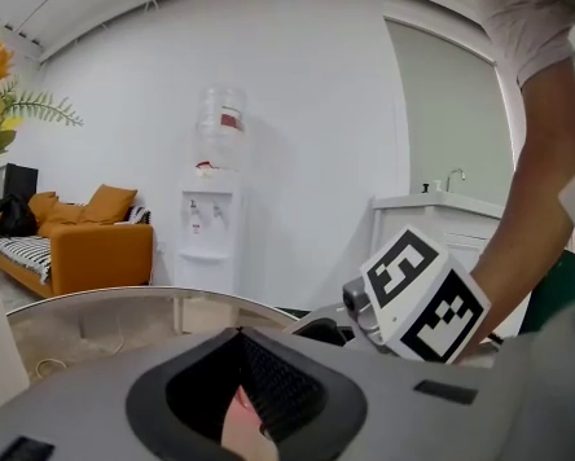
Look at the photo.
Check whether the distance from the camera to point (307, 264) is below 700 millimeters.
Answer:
nope
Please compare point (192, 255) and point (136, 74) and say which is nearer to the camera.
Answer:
point (192, 255)
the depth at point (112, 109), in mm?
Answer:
1061
